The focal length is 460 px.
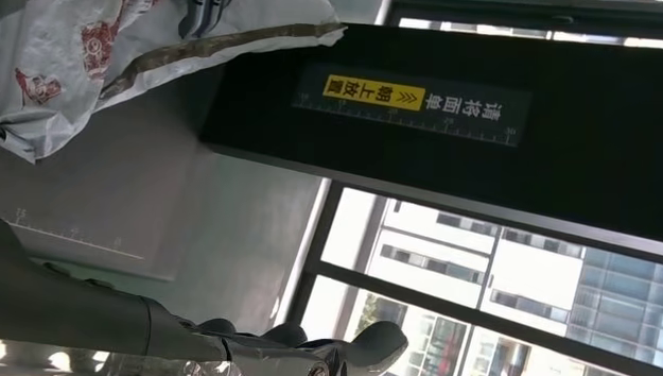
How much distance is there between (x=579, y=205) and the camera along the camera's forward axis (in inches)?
13.44

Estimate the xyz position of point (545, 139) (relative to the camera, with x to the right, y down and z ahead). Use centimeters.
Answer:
(15.9, -3.5, 36.0)

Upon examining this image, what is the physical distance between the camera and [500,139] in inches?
14.56

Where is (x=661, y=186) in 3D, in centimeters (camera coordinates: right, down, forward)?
(22.3, 0.0, 33.1)

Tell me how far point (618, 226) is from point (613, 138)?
0.211ft

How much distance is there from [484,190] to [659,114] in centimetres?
12.6

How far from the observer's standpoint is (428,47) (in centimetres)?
41.0

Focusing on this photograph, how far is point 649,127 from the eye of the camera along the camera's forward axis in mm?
344

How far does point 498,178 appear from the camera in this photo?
0.362m

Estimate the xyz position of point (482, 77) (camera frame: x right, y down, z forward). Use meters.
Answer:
(0.121, -0.089, 0.389)

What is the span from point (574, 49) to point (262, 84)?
26.3 cm

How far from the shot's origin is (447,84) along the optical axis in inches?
15.56

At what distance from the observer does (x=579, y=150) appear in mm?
352

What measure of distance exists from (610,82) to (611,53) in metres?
0.024

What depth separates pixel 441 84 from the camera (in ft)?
1.300

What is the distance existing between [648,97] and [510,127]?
0.091 meters

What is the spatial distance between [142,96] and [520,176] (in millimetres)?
304

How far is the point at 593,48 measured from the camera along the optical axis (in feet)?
1.217
